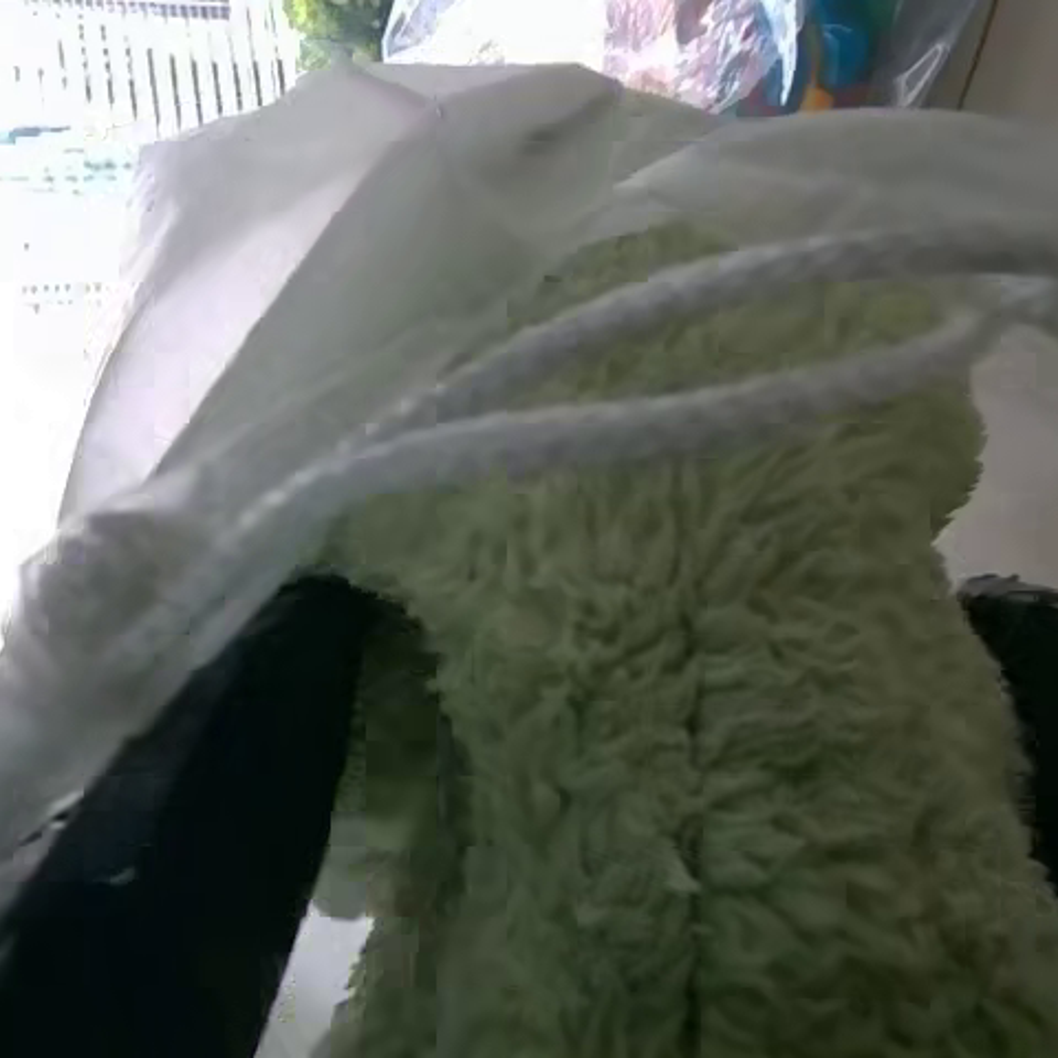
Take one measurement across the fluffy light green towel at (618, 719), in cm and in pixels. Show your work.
Actual size ≈ 6.0 cm
Opposite edges: (364, 719), (1010, 719)
Size in the image = 1010 - 364 = 646 px
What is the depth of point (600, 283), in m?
0.080
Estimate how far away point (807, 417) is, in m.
0.067
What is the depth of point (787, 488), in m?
0.065
